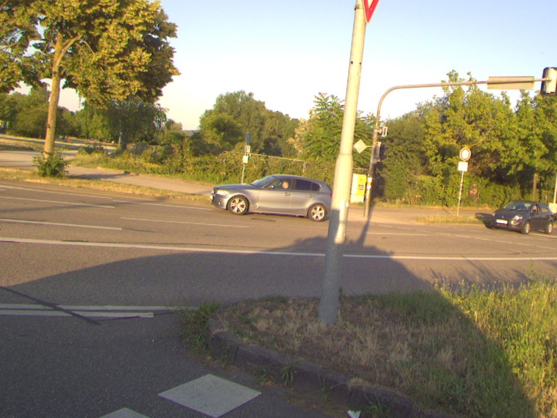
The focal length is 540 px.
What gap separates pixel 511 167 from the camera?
1358 inches

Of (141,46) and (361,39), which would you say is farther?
(141,46)

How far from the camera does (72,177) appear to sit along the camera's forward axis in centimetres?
2393

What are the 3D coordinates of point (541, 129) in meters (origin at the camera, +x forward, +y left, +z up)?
(30.46, -15.88, 4.59)

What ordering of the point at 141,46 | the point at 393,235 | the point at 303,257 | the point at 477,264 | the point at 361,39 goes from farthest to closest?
the point at 141,46 → the point at 393,235 → the point at 477,264 → the point at 303,257 → the point at 361,39

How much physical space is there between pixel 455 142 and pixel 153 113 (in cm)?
2851

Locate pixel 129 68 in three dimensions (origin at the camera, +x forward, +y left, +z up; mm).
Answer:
(20264, 5296, 4907)

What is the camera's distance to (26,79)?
22.4m

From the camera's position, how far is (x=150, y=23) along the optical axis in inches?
790

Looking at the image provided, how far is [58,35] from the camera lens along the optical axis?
71.0 feet

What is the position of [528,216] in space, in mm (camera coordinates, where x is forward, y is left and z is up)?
(22621, -11067, -365)

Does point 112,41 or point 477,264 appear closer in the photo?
point 477,264

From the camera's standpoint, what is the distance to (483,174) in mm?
39343

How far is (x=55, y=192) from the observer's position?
18126 millimetres

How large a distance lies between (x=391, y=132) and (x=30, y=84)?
18620 mm

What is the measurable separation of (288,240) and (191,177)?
735 inches

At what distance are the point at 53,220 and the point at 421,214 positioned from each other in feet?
64.9

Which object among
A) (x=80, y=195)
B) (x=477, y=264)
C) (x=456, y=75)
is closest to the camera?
(x=477, y=264)

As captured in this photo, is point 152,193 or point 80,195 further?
point 152,193

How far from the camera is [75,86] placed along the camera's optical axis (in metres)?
24.1

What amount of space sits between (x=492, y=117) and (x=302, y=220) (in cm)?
1939

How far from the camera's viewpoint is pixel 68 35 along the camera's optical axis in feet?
75.8

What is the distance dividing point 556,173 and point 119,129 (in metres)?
36.9
